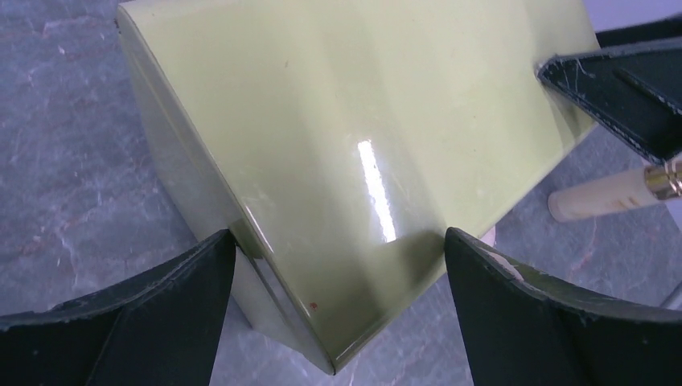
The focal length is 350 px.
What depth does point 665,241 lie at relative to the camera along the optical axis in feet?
1.79

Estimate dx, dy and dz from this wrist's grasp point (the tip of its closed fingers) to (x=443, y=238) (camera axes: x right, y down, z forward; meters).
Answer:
(0.044, 0.001, 0.001)

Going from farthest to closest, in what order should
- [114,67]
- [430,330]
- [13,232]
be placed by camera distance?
[430,330], [114,67], [13,232]

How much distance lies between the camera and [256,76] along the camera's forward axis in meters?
0.12

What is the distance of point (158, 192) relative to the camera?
27.8 cm

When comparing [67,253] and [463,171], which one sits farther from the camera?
[67,253]

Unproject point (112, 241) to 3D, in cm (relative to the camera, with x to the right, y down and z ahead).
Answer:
(-17.4, 3.5, 25.7)

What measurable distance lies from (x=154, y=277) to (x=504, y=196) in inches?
6.06

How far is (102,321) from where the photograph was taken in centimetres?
6.3

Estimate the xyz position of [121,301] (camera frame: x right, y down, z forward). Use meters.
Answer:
(-0.049, 0.023, 0.076)

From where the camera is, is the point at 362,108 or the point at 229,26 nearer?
the point at 229,26

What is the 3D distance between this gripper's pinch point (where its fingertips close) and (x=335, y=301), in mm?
32

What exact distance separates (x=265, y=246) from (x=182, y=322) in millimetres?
33

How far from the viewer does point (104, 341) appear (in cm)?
6.4

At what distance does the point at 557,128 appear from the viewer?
0.663ft

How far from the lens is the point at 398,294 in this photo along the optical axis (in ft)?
0.45

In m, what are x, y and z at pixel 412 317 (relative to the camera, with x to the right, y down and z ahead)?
(0.064, 0.119, 0.336)

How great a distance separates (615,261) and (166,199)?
0.57m

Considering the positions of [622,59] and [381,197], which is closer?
[381,197]

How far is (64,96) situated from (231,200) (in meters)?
0.25

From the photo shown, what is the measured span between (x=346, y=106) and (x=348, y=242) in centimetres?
5.2

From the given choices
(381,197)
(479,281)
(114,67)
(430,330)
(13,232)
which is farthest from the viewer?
(430,330)

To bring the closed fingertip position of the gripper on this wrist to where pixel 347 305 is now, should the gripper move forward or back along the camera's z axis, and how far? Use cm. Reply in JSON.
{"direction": "back", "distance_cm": 2.4}

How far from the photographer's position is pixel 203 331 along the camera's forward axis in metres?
0.11

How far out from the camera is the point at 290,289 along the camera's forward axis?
0.385 ft

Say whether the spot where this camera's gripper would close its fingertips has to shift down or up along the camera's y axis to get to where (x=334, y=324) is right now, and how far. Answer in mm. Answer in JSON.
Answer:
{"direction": "down", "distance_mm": 27}

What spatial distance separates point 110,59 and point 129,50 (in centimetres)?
22.4
